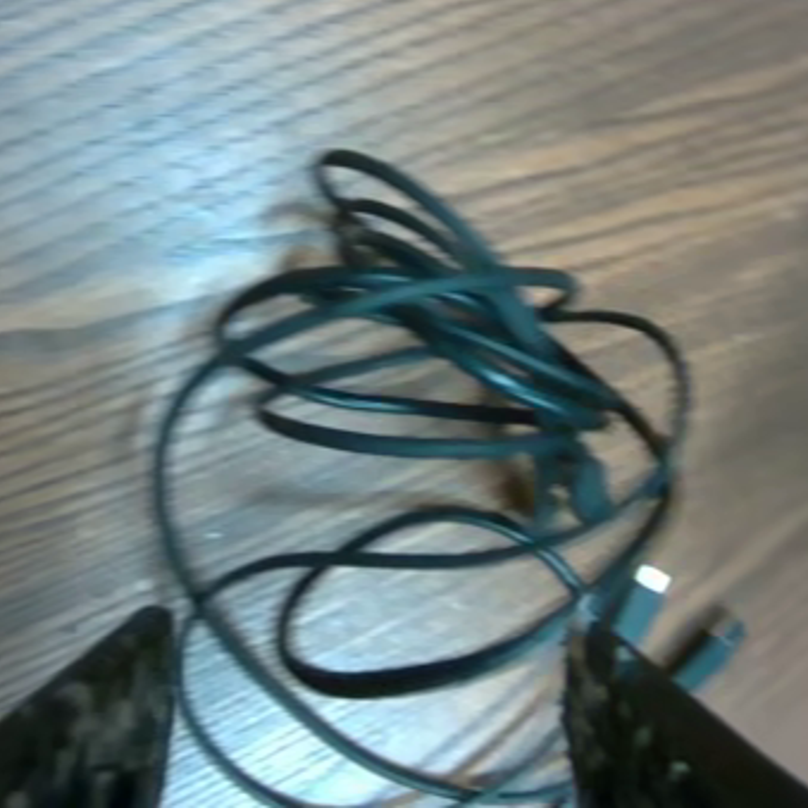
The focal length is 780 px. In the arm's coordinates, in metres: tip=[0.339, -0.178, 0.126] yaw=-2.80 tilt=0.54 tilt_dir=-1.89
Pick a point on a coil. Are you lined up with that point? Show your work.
Coil: at (430, 404)
Spot straight below the gripper: (215, 479)
Error right in the image ≈ 0.065 m
Error up in the image ≈ 0.021 m
Image right, in the arm's axes = (cos(yaw), sin(yaw)) = (cos(-2.80), sin(-2.80)) = (-0.942, -0.335)
Image up, in the arm's axes = (-sin(yaw), cos(yaw)) = (0.335, -0.942)
Move = error right × image right + error up × image up = 0.065 × (-0.942, -0.335) + 0.021 × (0.335, -0.942) = (-0.054, -0.042) m
Target = tip + move = (0.339, -0.178) + (-0.054, -0.042) = (0.285, -0.220) m
Distance to move = √((-0.054)² + (-0.042)²) = 0.068 m
Lined up (within 0.02 m)? 0.068 ≥ 0.02, so no
